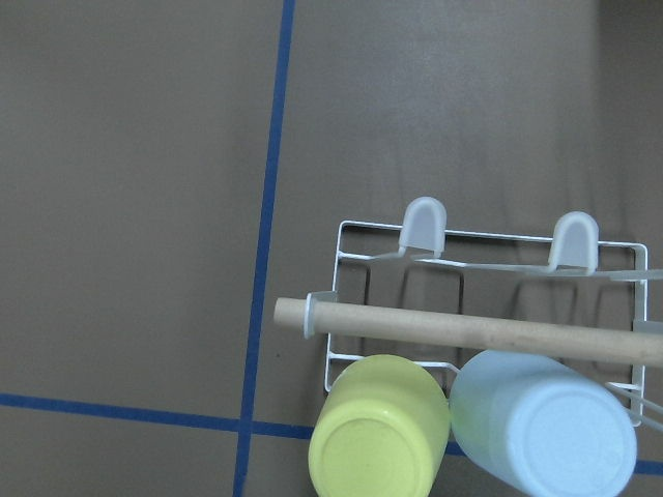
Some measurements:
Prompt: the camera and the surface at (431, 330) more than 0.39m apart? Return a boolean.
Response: false

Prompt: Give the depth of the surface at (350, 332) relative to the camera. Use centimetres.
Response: About 20.9cm from the camera.

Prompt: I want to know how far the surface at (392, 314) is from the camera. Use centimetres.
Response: It's 20.7cm away.

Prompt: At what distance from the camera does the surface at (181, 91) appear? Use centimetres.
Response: Looks like 40.8cm.

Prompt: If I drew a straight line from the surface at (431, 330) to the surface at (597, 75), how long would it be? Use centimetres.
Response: 30.0cm or so.

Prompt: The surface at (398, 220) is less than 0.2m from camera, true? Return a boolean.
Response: false

